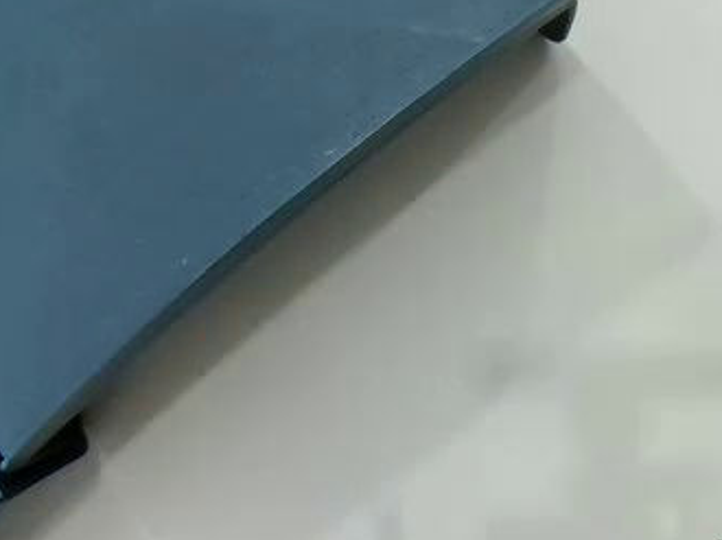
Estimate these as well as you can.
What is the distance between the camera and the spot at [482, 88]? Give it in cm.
26.4 centimeters

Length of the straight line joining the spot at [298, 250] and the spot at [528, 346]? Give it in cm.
8.6 centimeters

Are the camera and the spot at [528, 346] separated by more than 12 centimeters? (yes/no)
yes

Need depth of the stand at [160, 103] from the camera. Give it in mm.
216 millimeters

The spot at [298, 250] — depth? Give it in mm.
274 millimeters

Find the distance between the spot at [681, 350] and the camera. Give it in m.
0.227 meters

